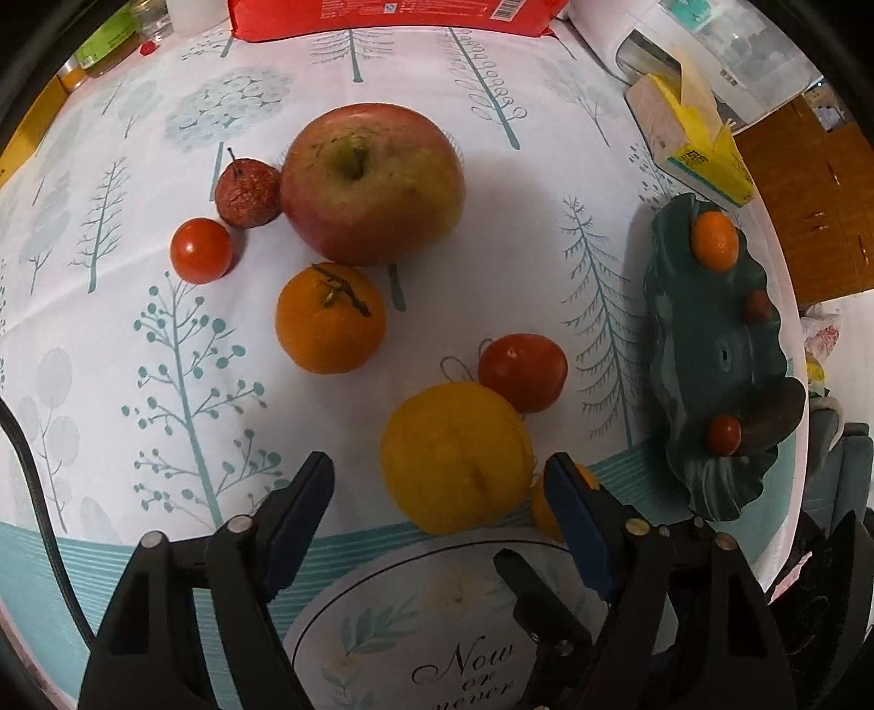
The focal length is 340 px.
<question>Estimate the camera's range to the tangerine near column 329, row 318. (in millimeters)</question>
<answer>101 mm.</answer>
<question>Estimate the camera's range to the large yellow fruit near column 456, row 456. (in millimeters)</question>
<answer>89 mm.</answer>
<question>Estimate the camera's range to the small wrinkled red fruit near column 247, row 193. (in millimeters)</question>
<answer>106 mm.</answer>
<question>Estimate the camera's range to the cherry tomato near column 200, row 250. (in millimeters)</question>
<answer>100 mm.</answer>
<question>Estimate the camera's range to the plate near column 710, row 355. (in millimeters)</question>
<answer>180 mm.</answer>
<question>Estimate the camera's range to the apple near column 373, row 182. (in millimeters)</question>
<answer>87 mm.</answer>
